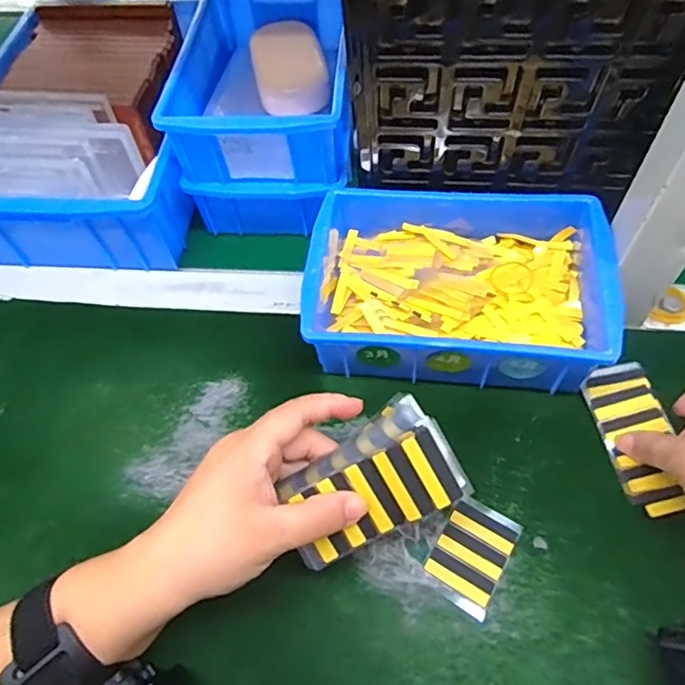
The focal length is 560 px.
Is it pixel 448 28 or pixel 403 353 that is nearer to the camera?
pixel 448 28

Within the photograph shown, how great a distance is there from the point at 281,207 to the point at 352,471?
0.251 metres

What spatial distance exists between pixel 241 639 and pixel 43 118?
1.431 ft

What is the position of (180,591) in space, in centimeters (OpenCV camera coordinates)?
(-7.7, 11.8, 26.4)

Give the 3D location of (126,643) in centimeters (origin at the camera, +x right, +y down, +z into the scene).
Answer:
(-10.2, 14.2, 26.3)

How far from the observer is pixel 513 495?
0.351 m

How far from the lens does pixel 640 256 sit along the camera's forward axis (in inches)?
13.76

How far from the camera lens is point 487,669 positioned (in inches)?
11.96

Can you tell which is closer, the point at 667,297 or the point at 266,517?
the point at 266,517

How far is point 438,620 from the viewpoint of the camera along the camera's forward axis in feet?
1.042

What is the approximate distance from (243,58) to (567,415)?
1.374 feet

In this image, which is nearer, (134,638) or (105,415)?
(134,638)

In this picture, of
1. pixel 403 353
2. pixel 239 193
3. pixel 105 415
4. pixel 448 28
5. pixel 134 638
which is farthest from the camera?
pixel 239 193

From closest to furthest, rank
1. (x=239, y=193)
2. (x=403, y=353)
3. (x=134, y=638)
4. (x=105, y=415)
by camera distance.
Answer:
(x=134, y=638)
(x=403, y=353)
(x=105, y=415)
(x=239, y=193)

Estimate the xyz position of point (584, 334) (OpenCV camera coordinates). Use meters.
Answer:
(0.162, -0.005, 0.372)

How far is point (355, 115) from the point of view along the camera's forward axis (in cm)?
36.3

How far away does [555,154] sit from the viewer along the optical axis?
0.378 metres

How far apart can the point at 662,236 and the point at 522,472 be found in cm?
16.8

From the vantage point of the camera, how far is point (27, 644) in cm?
25.6

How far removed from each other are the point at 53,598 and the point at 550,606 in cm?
26.4

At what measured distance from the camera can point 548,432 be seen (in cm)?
37.4

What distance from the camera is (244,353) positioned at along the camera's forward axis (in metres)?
0.423

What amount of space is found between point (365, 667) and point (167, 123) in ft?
1.214
